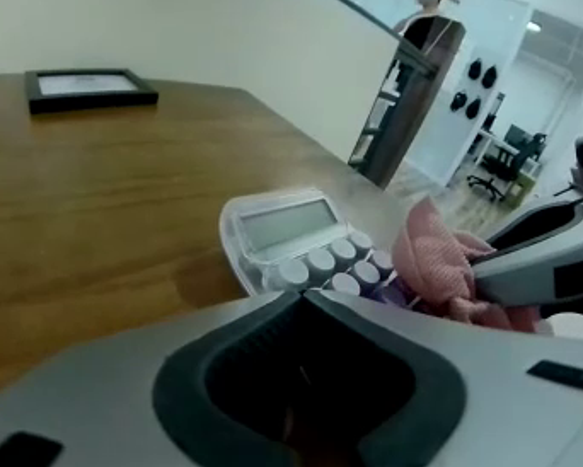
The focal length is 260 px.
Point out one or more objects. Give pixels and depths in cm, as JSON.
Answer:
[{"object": "calculator", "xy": [283, 230], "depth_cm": 16.3}, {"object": "cloth", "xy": [437, 253], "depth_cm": 13.6}]

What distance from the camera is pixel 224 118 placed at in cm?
32.4

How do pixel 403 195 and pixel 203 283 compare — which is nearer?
pixel 203 283

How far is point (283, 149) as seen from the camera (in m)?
0.313

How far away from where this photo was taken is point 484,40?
1.909 metres

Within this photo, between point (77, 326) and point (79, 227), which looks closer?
point (77, 326)

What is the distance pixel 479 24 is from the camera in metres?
1.861

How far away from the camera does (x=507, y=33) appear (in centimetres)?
171.6

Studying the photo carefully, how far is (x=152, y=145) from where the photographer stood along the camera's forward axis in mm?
221

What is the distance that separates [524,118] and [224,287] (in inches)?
167.50

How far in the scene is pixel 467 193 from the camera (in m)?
3.067

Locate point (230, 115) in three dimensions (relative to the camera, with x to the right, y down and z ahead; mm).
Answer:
(-90, -170, 341)

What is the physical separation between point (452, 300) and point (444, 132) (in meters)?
3.318

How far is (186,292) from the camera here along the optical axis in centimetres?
13.9

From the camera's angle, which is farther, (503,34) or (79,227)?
(503,34)

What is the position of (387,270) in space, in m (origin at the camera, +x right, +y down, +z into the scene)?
(0.058, 0.024, 0.156)

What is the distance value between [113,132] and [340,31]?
0.570m
